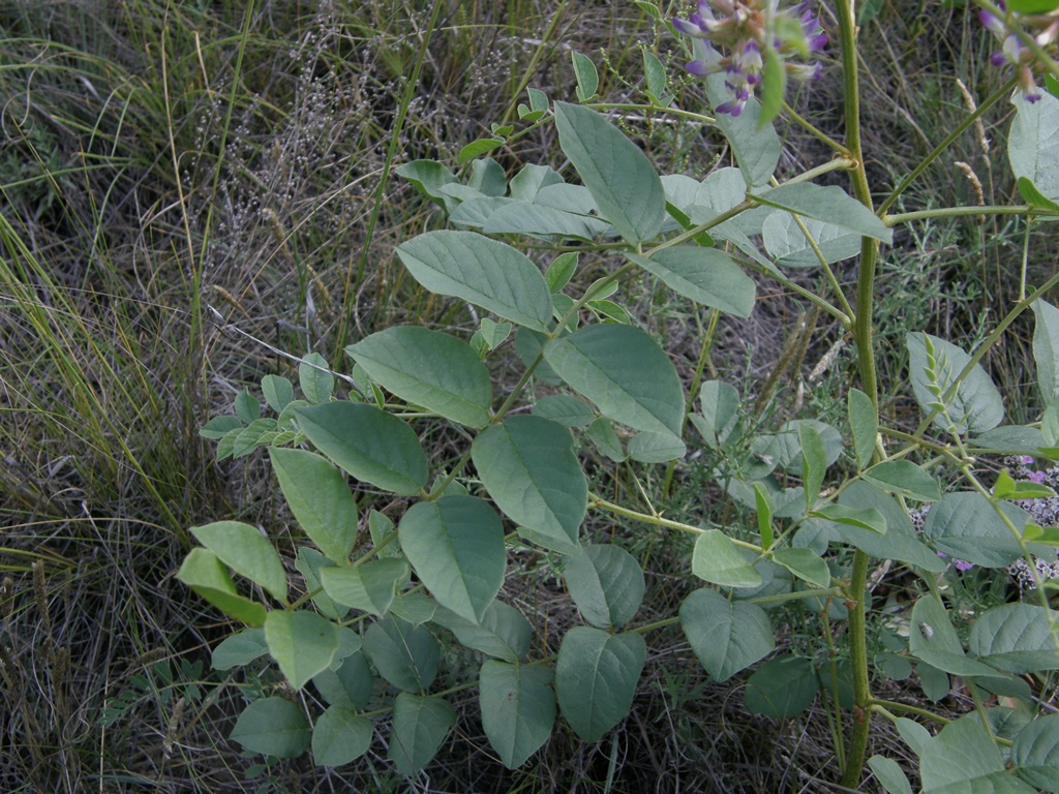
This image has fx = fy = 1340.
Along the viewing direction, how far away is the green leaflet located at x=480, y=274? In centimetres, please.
around 32 centimetres

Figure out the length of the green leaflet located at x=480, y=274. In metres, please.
around 0.04 metres

